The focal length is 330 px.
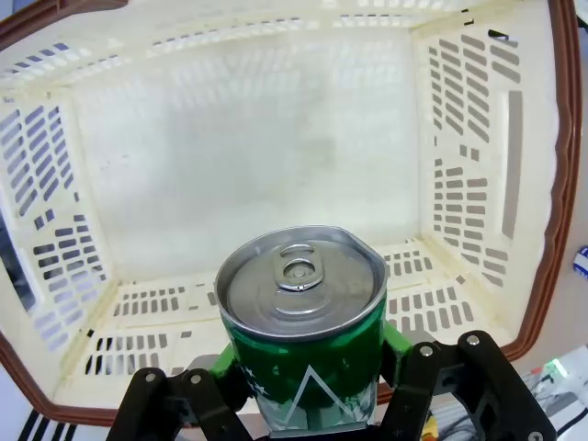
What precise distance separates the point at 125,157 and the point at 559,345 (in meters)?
0.83

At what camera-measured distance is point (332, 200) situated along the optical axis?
13.64 inches

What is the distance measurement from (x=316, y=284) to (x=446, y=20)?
0.25 meters

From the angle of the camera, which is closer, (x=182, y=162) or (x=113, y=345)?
(x=113, y=345)

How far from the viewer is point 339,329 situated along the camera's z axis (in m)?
0.09

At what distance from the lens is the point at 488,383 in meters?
0.08

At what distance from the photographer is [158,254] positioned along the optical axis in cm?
35.2

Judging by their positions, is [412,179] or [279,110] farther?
[412,179]

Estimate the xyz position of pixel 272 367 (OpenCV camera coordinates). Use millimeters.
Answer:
(-7, 45, 98)

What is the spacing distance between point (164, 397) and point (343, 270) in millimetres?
74

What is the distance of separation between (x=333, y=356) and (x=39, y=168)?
0.28 metres

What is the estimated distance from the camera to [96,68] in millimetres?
245

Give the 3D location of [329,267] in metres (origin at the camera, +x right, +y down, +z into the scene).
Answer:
(0.012, 0.014, 0.113)

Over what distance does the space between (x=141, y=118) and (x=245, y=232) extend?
0.16 meters

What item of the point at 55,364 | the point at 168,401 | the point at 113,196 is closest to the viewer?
the point at 168,401

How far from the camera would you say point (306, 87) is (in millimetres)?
302

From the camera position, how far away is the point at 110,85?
278 millimetres

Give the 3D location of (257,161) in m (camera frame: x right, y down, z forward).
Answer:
(-0.036, -0.064, 0.325)

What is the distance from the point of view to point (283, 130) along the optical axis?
31.5cm

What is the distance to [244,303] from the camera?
0.343 feet

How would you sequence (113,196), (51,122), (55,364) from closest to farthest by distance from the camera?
(55,364) → (51,122) → (113,196)

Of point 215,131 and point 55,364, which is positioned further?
point 215,131

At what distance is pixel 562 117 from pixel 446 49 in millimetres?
139
